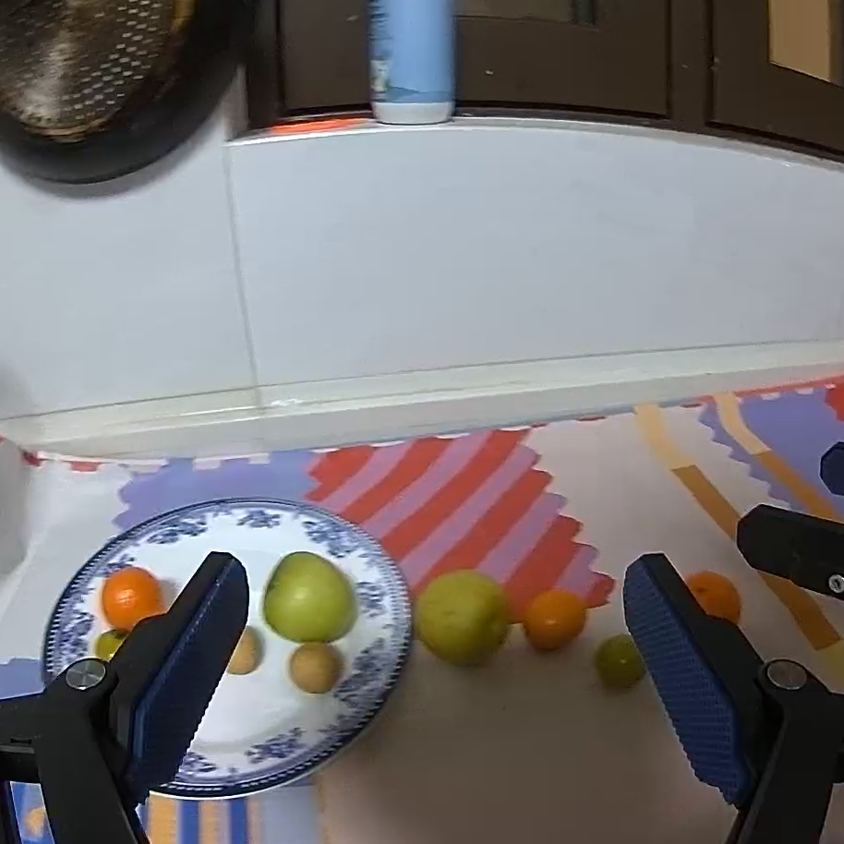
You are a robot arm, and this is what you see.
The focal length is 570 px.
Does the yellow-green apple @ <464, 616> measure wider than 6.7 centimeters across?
No

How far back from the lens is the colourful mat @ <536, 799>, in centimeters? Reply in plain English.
The distance from the camera to the colourful mat @ <536, 799> is 20.5 centimeters.

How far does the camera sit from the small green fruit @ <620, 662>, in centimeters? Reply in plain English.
The small green fruit @ <620, 662> has a depth from the camera of 24.7 centimeters.

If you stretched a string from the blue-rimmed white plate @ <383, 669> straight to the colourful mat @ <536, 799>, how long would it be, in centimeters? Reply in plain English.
The blue-rimmed white plate @ <383, 669> and the colourful mat @ <536, 799> are 9.8 centimeters apart.

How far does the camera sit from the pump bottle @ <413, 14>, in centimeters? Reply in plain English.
In this image, the depth of the pump bottle @ <413, 14> is roughly 31.3 centimeters.

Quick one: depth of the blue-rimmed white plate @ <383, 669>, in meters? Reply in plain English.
The depth of the blue-rimmed white plate @ <383, 669> is 0.259 meters.

